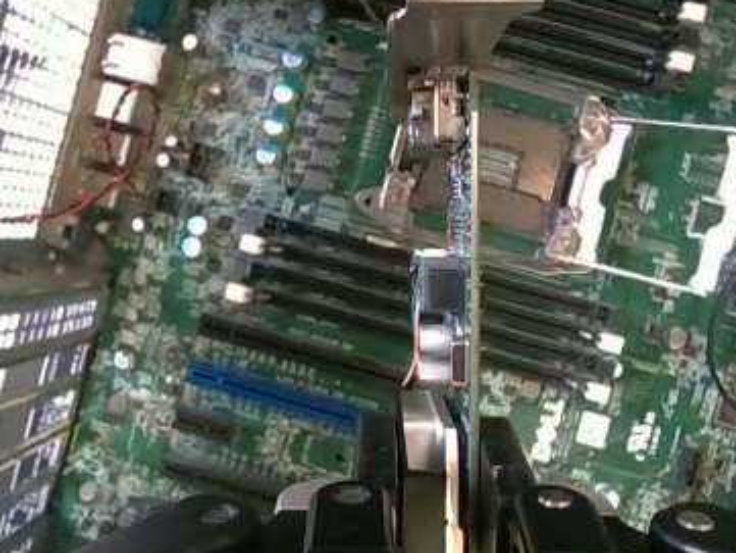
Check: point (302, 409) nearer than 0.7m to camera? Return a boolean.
True

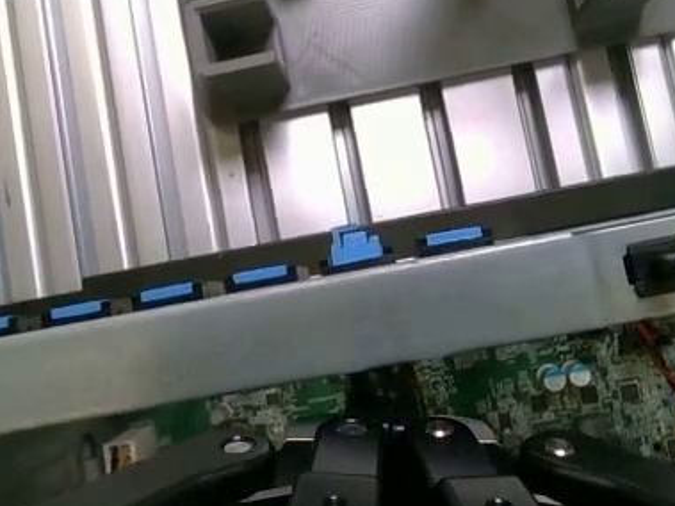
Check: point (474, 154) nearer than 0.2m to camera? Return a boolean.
False

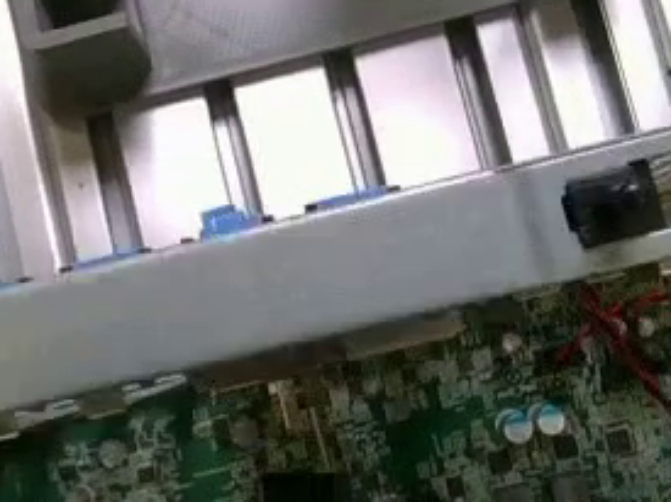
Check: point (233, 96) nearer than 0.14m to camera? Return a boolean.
False

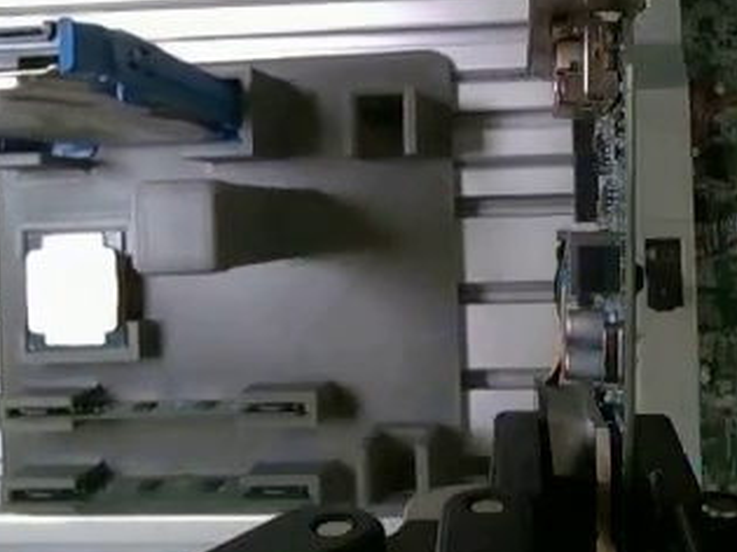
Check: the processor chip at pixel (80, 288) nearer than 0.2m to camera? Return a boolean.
False

